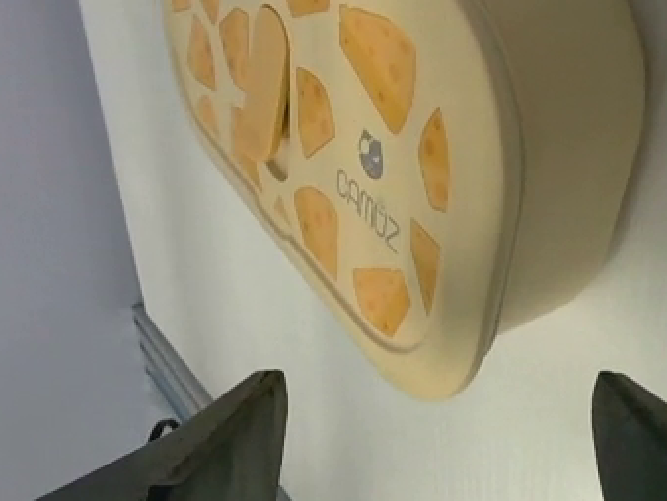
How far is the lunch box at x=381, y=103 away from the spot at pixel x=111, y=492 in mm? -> 96 millimeters
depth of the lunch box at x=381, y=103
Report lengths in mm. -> 160 millimeters
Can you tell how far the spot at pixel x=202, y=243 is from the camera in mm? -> 498 millimeters
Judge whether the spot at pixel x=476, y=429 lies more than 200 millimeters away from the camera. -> Yes
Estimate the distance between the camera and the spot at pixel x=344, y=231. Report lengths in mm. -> 192 millimeters
